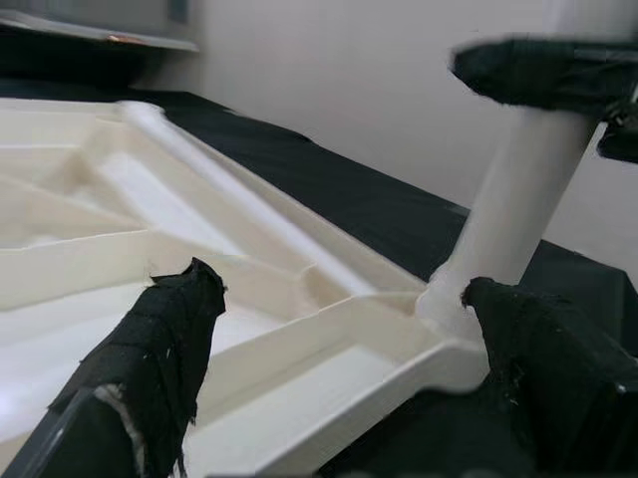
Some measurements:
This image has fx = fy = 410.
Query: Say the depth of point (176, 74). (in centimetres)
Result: approximately 85.5 centimetres
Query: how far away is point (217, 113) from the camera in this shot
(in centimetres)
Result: approximately 77.1 centimetres
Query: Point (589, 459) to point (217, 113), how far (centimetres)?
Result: approximately 79.7 centimetres
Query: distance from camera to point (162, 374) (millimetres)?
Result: approximately 68 millimetres
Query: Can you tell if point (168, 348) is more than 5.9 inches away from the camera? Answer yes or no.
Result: no
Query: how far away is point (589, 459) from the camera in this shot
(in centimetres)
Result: approximately 6.3 centimetres
